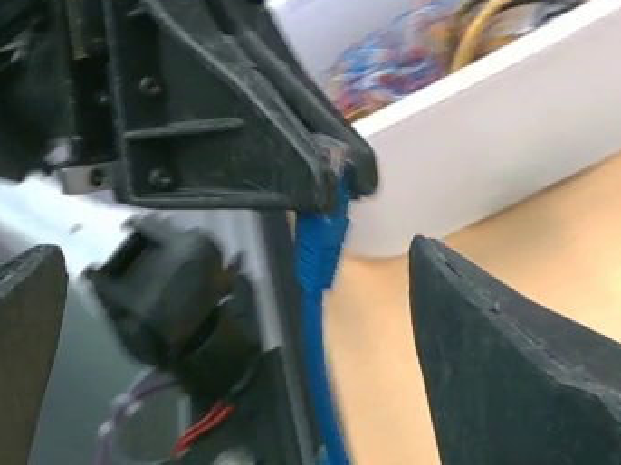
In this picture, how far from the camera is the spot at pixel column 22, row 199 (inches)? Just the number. 19.5
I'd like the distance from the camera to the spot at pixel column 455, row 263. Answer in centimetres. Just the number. 13.0
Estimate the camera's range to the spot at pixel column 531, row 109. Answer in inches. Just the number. 18.6
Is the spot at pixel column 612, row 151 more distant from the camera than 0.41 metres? Yes
